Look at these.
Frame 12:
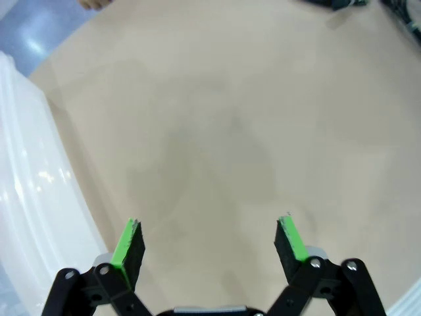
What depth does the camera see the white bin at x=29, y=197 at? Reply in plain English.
The estimated depth of the white bin at x=29, y=197 from the camera is 15.6 centimeters.

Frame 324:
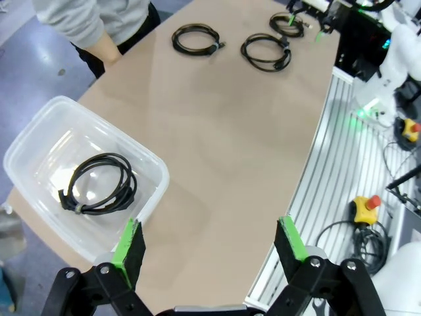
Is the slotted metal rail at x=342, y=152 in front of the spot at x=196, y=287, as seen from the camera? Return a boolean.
False

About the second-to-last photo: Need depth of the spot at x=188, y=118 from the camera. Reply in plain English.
The distance from the camera to the spot at x=188, y=118 is 26.1 centimeters.

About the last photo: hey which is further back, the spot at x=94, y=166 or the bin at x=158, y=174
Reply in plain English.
Of the spot at x=94, y=166 and the bin at x=158, y=174, the one sitting further away is the spot at x=94, y=166.

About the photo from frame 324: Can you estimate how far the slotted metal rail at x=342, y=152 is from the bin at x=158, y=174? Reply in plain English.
The 3D distance between the bin at x=158, y=174 and the slotted metal rail at x=342, y=152 comes to 65.6 centimeters.

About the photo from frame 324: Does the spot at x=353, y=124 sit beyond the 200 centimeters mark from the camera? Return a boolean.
False

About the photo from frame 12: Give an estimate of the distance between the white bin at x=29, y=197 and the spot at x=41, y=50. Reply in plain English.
In the real scene, the white bin at x=29, y=197 and the spot at x=41, y=50 are separated by 198.5 centimeters, point to point.

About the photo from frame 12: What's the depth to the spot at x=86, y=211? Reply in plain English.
The camera sees the spot at x=86, y=211 at a depth of 25.5 centimeters.

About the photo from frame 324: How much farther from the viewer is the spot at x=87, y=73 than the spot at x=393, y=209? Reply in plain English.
How much farther the spot at x=87, y=73 is than the spot at x=393, y=209 from the camera: 104.8 centimeters.

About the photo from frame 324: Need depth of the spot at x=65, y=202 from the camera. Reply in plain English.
The distance between the lens and the spot at x=65, y=202 is 41.1 centimeters.

